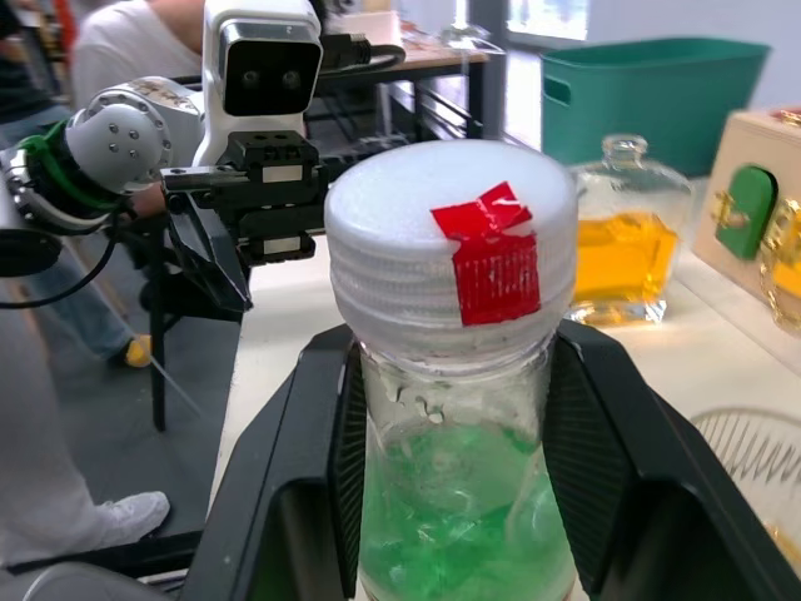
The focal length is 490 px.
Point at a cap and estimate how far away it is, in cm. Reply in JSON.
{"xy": [449, 233], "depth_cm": 6.0}
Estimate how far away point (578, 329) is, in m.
0.081
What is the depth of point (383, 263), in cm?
6.2
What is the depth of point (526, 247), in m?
0.061
